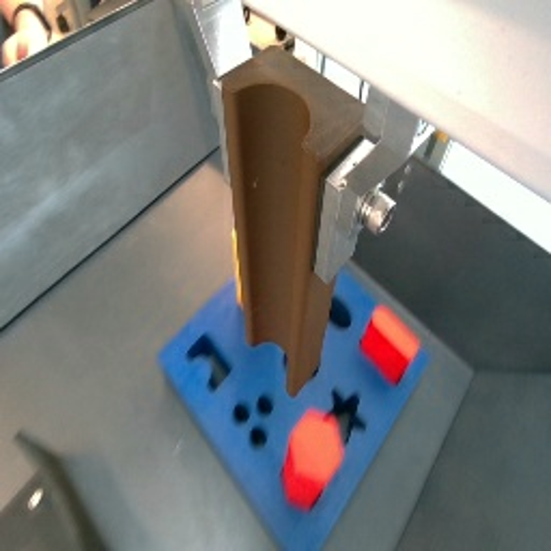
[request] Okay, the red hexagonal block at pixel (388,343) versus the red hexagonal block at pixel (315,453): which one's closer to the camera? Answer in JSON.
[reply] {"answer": "red hexagonal block at pixel (315,453)"}
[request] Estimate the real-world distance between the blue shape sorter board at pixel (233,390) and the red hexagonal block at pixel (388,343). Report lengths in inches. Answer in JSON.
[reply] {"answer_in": 6.8}
